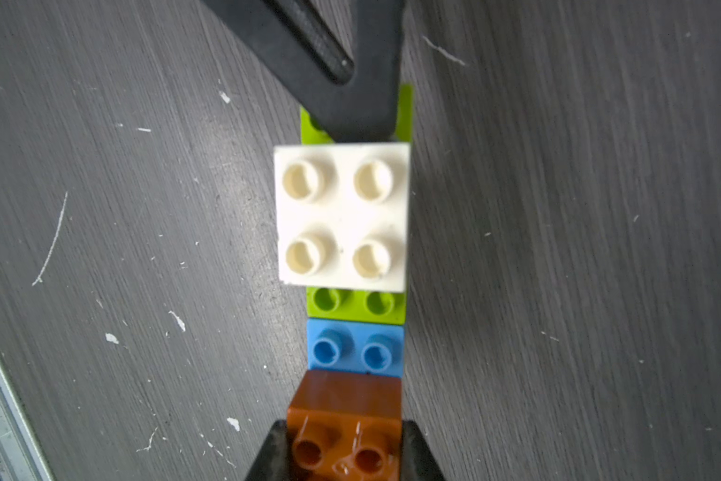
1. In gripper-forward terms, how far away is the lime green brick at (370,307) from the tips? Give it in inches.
about 0.5in
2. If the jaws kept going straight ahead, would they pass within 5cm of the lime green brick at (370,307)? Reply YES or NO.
YES
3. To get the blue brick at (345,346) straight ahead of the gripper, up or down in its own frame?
up
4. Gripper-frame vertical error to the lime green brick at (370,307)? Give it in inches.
1.4in up
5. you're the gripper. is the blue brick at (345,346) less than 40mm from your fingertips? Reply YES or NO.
YES
